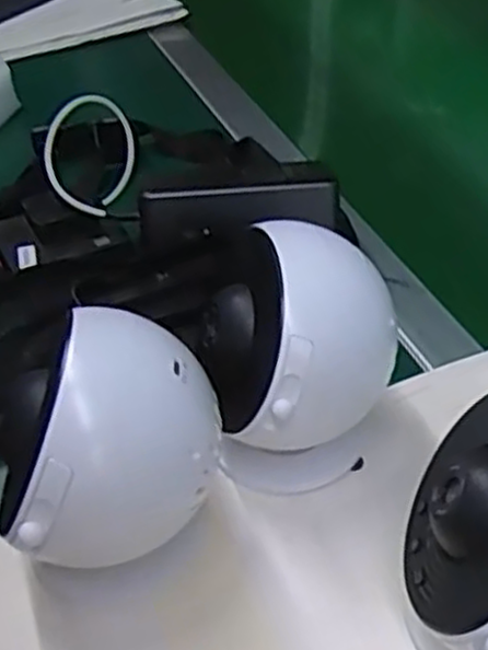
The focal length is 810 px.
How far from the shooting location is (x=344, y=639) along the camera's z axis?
35.1cm

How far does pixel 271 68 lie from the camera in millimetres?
1428

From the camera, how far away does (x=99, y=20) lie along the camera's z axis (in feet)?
3.025

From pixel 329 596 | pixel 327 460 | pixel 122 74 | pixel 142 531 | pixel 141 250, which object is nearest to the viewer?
pixel 142 531

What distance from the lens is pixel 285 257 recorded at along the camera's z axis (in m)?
0.358

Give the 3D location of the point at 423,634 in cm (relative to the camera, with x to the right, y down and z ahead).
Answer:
(7.8, 13.5, 34.6)

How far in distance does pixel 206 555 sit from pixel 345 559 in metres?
0.066

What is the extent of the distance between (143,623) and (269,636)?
57 mm

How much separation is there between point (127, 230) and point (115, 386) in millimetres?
219

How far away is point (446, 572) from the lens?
0.297m

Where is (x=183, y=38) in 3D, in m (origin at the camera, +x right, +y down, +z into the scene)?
(-0.065, -0.311, 0.907)

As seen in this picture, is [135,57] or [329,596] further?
[135,57]

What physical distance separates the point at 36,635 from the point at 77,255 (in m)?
0.236

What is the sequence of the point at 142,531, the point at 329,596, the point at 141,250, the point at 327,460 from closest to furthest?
the point at 142,531
the point at 329,596
the point at 327,460
the point at 141,250

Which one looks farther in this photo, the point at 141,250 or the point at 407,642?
the point at 141,250

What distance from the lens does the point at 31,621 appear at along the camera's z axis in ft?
1.202

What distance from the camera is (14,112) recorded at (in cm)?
74.3

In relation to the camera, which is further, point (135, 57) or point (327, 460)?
point (135, 57)

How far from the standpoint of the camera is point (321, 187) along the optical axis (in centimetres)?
52.4

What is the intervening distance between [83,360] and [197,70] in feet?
2.112

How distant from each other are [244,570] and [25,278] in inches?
9.09

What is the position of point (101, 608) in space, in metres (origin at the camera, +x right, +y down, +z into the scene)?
(-0.065, 0.129, 0.369)

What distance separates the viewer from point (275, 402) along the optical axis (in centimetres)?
34.7
